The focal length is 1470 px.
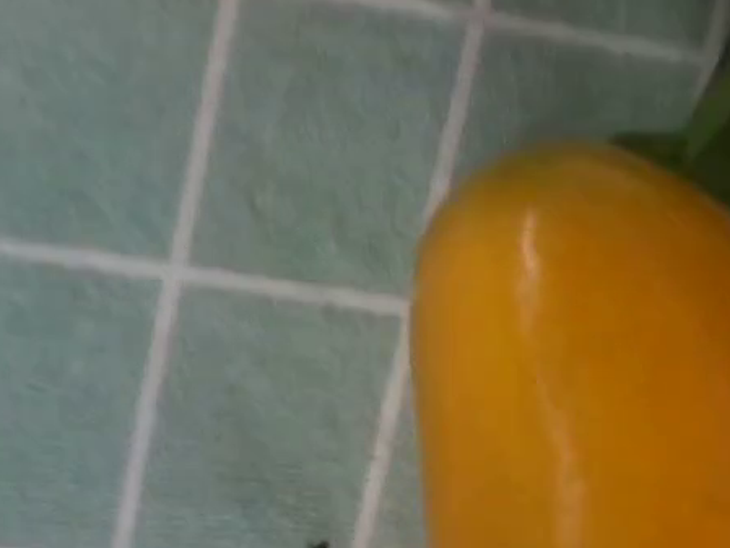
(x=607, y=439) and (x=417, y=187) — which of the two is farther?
(x=417, y=187)

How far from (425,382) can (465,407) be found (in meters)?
0.010

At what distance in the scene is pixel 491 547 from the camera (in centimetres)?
19.8

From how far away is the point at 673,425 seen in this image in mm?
194

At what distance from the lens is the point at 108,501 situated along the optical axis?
0.228 meters

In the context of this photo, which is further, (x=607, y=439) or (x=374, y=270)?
(x=374, y=270)

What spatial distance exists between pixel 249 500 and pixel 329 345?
0.028 metres

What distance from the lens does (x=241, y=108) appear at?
23.1cm

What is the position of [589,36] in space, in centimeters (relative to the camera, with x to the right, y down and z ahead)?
(3.6, -3.8, 24.8)

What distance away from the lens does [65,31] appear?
220mm

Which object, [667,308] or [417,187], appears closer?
[667,308]

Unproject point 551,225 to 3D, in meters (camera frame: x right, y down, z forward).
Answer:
(0.024, -0.006, 0.198)

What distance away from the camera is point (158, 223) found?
22.7cm

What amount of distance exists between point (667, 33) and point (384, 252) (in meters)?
0.059

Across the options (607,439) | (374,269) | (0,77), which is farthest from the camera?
(374,269)

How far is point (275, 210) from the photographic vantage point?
234 millimetres

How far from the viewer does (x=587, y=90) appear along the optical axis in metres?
0.249

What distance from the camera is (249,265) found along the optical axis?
23.3cm

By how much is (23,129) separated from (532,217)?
0.254 ft

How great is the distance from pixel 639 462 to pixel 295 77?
82 mm

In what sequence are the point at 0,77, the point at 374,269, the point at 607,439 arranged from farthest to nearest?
the point at 374,269
the point at 0,77
the point at 607,439

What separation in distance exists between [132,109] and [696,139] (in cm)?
8.6

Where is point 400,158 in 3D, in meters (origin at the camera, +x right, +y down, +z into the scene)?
(0.006, -0.019, 0.240)
